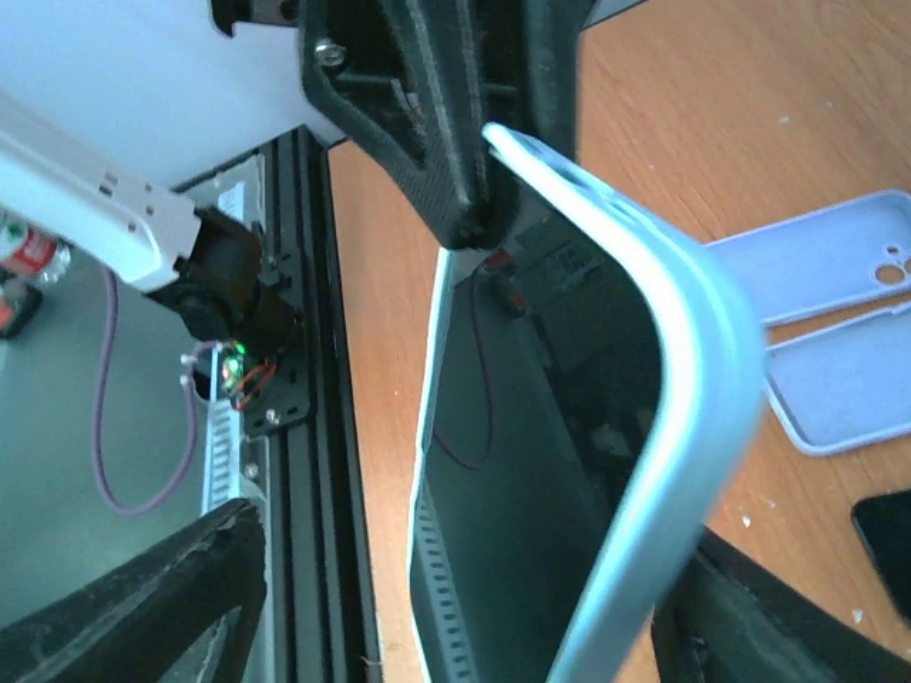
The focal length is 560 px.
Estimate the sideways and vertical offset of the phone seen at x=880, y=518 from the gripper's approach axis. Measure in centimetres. right by 23.6 centimetres; down by 16.0 centimetres
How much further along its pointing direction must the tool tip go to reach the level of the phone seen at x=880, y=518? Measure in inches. 6.3 inches
